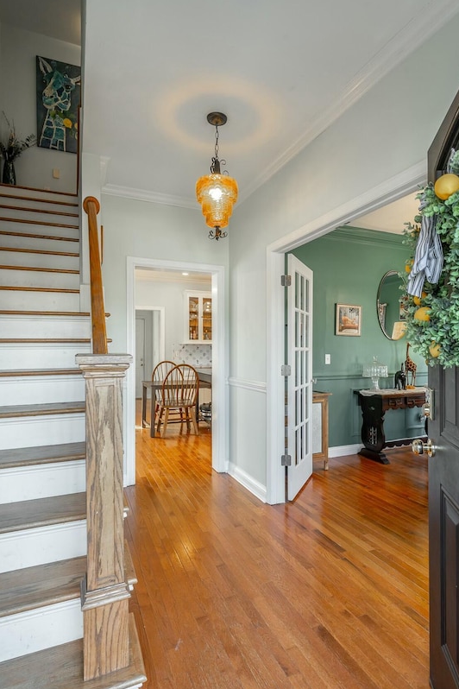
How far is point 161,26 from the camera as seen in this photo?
73.7 inches

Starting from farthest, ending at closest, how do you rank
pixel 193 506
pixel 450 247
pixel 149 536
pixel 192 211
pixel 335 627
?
pixel 192 211, pixel 193 506, pixel 149 536, pixel 335 627, pixel 450 247

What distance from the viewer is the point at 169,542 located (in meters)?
2.52

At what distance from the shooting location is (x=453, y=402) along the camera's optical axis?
121cm

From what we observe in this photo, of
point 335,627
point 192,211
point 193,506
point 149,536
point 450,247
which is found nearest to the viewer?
point 450,247

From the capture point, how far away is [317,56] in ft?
6.58

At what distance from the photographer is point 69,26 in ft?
14.4

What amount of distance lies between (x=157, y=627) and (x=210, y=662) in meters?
0.33

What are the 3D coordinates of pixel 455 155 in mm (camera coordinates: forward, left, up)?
(896, -539, 447)

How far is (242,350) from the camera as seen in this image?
379cm

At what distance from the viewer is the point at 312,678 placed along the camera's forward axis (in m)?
1.43

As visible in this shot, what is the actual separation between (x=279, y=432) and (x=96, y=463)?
2.12 metres

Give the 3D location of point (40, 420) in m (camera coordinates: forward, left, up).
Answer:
(1.85, 0.91, -0.36)

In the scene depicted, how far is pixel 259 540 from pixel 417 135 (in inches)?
98.9

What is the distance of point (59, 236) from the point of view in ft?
11.1

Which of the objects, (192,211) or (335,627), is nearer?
(335,627)

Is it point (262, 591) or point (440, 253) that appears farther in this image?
point (262, 591)

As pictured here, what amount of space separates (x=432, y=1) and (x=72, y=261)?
267 cm

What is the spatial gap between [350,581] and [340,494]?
1.31m

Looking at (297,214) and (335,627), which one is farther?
(297,214)

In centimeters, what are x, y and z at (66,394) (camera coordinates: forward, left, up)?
(211, 89, -27)

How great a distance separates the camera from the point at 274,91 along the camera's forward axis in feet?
7.45

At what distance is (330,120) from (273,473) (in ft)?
8.61
